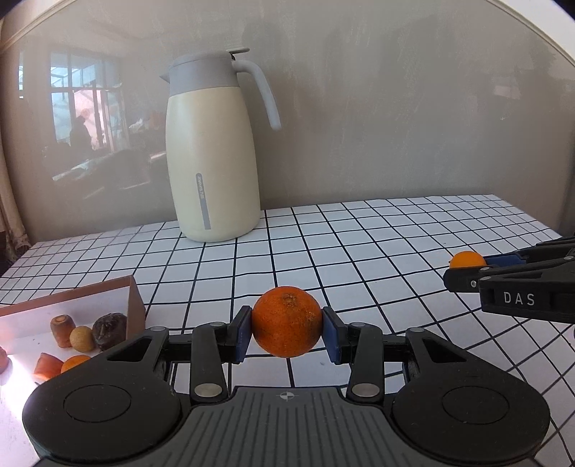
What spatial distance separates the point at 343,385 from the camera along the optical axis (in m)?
0.174

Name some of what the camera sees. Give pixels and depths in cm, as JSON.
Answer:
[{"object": "box", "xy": [135, 305], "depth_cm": 21.2}]

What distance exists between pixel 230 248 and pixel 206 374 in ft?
0.973

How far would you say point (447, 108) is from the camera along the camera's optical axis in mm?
435

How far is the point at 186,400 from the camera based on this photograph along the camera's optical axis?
0.193ft

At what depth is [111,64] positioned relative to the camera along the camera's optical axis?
32.6 centimetres

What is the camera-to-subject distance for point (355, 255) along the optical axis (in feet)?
1.068

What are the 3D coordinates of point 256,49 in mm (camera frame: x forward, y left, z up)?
(362, 52, 336)

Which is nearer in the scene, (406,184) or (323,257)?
(323,257)

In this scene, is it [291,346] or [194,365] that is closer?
[194,365]

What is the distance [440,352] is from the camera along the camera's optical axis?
7.8cm

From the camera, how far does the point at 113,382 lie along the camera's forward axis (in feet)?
0.181

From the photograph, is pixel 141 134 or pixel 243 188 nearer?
pixel 243 188

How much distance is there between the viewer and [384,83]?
40.8 cm

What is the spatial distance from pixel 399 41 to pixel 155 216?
23.10 inches

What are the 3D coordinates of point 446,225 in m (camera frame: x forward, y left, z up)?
(0.384, -0.259, 0.037)

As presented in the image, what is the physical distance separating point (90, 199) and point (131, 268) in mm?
259

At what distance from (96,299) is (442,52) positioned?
0.704 metres
